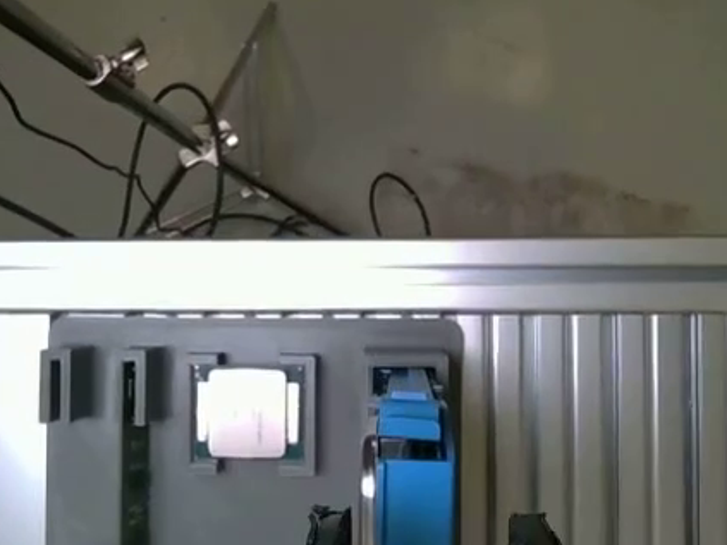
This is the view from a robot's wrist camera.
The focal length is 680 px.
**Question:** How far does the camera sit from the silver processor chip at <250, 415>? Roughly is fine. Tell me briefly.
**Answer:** The silver processor chip at <250, 415> sits about 32 cm away.

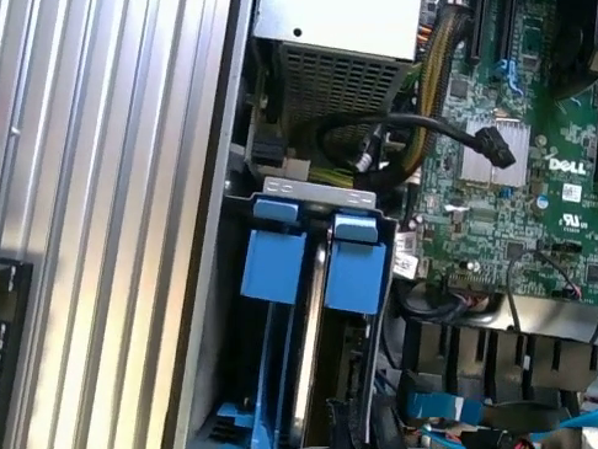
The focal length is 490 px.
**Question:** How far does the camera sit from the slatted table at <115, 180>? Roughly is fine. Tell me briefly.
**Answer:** The slatted table at <115, 180> sits about 35 cm away.

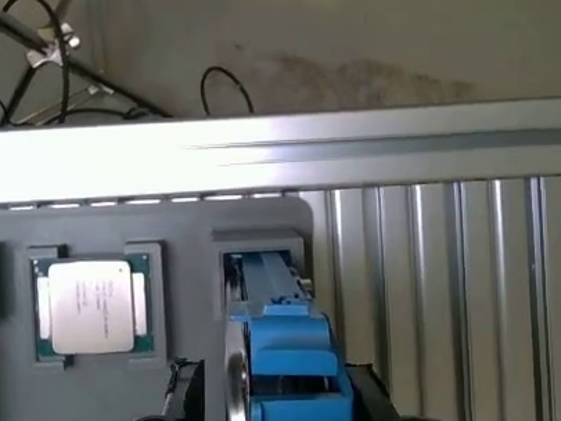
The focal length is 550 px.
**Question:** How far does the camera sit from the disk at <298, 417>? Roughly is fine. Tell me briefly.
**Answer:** The disk at <298, 417> sits about 10 cm away.

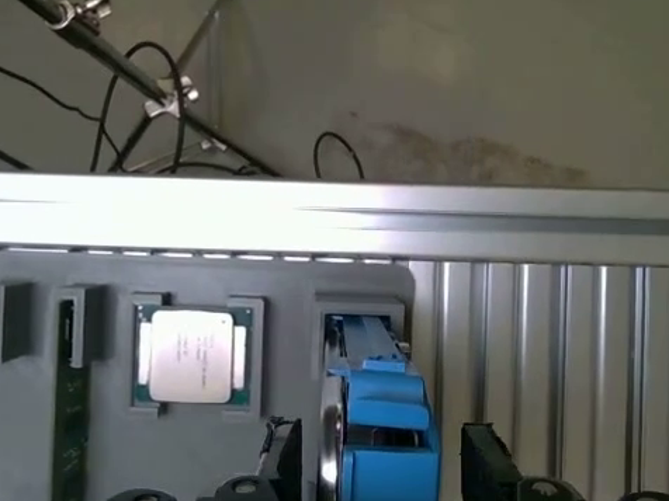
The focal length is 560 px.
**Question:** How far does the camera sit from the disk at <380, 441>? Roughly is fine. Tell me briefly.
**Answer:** The disk at <380, 441> sits about 12 cm away.

